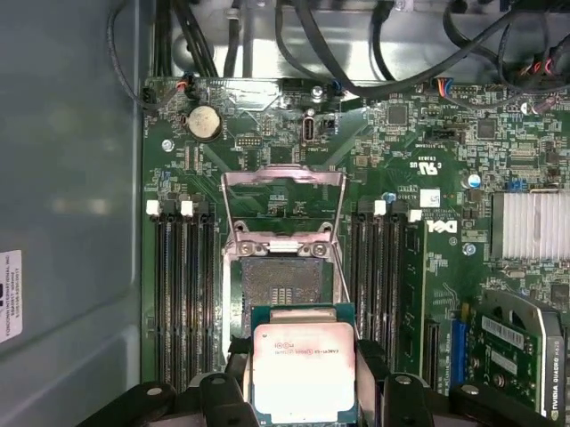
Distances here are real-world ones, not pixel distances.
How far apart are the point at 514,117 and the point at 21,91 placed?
10.39 inches

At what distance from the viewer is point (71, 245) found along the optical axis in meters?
0.15

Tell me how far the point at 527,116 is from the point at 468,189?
61 millimetres

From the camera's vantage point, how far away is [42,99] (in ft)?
0.42

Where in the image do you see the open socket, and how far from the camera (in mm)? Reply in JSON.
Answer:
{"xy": [285, 280], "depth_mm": 225}

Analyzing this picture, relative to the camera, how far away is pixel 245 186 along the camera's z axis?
0.743ft

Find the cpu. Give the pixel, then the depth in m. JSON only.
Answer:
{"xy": [303, 368], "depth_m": 0.150}

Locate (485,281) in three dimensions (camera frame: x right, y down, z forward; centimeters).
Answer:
(13.3, 4.1, 23.0)

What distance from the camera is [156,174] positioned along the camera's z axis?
227mm

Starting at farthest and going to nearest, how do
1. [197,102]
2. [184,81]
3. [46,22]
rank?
[197,102], [184,81], [46,22]

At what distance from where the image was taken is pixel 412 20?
0.24 metres

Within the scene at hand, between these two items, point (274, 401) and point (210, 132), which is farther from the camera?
point (210, 132)

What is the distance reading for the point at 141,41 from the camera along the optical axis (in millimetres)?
222

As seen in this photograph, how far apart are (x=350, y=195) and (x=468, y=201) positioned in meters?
0.08

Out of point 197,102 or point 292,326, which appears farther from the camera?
point 197,102

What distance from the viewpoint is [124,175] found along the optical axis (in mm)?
207

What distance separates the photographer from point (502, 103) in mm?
224

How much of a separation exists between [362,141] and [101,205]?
0.519 feet

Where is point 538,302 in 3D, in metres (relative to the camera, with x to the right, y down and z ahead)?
(0.126, 0.042, 0.172)
